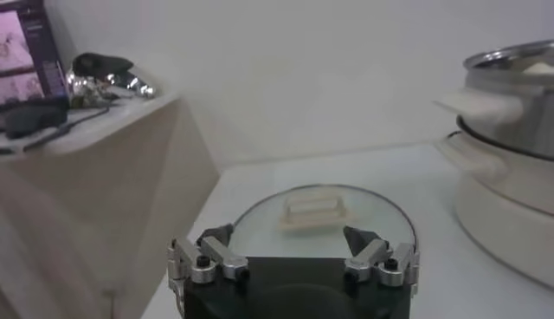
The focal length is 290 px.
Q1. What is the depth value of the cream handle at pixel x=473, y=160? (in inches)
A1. I'd say 12.0 in.

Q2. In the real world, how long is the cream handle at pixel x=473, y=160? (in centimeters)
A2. Maybe 7.9 cm.

